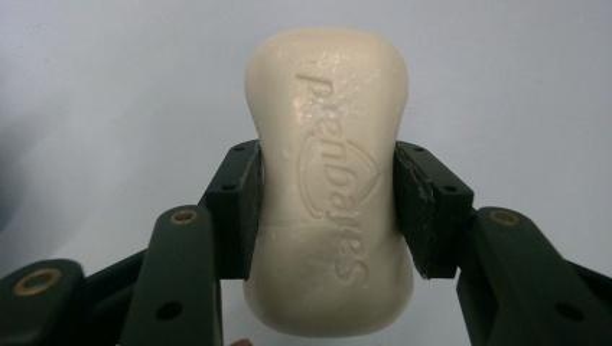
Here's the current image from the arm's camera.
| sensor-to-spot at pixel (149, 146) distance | 16.7 centimeters |
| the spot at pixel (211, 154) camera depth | 16.8 centimeters |
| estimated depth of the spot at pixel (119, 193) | 16.2 centimeters |
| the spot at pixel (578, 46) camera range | 19.6 centimeters |
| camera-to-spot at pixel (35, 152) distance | 16.3 centimeters |
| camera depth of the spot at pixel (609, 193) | 18.0 centimeters |
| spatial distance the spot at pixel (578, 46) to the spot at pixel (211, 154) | 23.4 centimeters |
